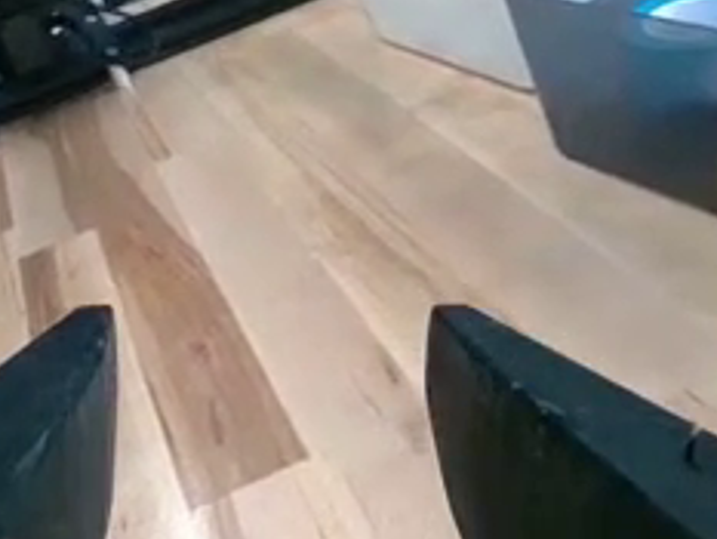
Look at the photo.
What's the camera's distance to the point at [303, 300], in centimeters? Along the camera's viewing axis, the point at [303, 300] is 42.2 centimeters out.
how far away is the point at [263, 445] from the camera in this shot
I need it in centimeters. The estimated depth of the point at [263, 445] from the camera is 35.4 centimeters.
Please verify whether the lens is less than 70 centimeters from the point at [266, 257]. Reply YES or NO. YES
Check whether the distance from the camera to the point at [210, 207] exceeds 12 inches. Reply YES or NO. YES
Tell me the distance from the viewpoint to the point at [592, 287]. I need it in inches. The camera sees the point at [592, 287] at a depth of 15.1 inches.
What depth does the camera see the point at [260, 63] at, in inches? From where the picture was taken, the point at [260, 63] is about 26.1 inches away.
